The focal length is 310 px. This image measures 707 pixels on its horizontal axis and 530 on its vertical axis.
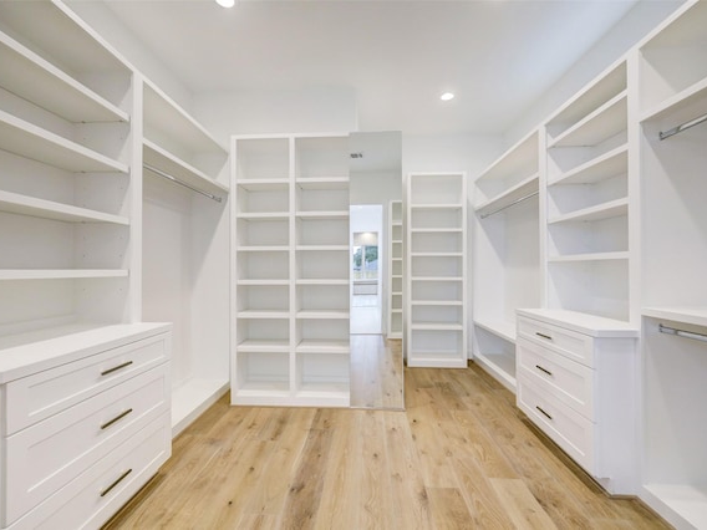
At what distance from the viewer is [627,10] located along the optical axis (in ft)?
6.97

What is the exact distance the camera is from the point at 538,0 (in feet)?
6.68

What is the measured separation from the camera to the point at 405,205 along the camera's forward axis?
380 cm

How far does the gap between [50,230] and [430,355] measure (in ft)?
11.8

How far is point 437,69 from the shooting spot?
2718mm

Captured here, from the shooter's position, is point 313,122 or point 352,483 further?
point 313,122

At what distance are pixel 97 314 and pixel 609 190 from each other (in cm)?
336

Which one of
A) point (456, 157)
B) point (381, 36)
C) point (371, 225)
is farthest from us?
point (456, 157)

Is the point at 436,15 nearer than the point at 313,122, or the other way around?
the point at 436,15

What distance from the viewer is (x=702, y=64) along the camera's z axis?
159 centimetres

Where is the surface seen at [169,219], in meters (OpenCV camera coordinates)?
(-1.57, -0.38, 2.61)

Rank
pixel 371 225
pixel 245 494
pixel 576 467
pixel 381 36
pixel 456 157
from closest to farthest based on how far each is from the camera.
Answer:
pixel 245 494 < pixel 576 467 < pixel 381 36 < pixel 371 225 < pixel 456 157

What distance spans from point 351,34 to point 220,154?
1.54m

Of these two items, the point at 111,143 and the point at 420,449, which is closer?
the point at 111,143

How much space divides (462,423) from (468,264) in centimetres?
211

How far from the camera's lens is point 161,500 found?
1529mm

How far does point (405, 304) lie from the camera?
362 centimetres

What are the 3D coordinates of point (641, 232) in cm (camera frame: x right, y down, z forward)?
(142, -16, 160)

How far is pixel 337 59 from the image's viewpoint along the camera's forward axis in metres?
2.56

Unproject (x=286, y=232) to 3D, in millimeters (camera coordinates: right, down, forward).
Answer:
(-633, -307, 2917)

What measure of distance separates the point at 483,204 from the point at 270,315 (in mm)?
2668

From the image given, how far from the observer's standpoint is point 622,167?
6.64ft

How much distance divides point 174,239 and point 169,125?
93 cm
